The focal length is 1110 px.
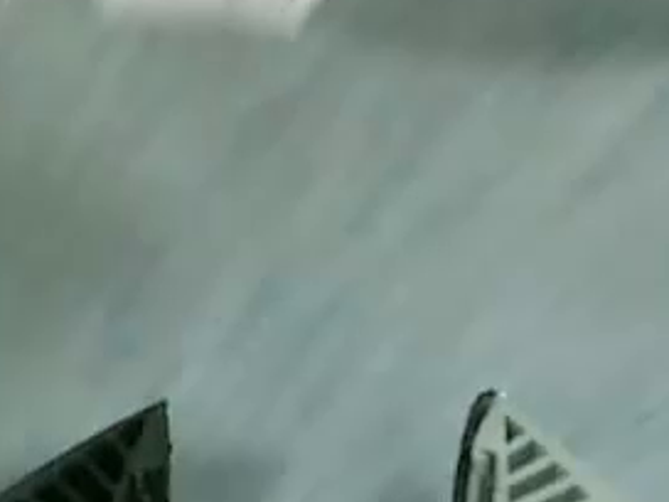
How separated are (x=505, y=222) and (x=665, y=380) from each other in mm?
38

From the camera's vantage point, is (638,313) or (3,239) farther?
(3,239)

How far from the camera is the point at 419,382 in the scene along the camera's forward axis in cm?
20.6

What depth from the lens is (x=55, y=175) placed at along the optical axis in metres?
0.218

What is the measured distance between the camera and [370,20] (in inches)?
8.15

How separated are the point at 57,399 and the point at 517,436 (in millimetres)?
122

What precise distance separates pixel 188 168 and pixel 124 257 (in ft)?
0.071

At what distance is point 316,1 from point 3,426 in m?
0.105

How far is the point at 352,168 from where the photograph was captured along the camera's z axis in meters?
0.208

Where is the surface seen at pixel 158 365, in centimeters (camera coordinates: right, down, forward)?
(-3.4, 2.2, 21.5)

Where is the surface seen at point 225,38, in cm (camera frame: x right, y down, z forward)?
(-2.1, -4.0, 21.1)

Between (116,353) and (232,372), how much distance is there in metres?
0.024

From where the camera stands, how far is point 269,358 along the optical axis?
21.1 cm

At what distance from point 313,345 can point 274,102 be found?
47mm

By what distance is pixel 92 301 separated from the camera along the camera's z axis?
0.217 m

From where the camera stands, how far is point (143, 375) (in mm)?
216

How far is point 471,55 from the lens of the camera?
0.204 meters

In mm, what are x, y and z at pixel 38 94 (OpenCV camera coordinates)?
(-59, -31, 218)

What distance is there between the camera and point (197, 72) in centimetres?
21.2
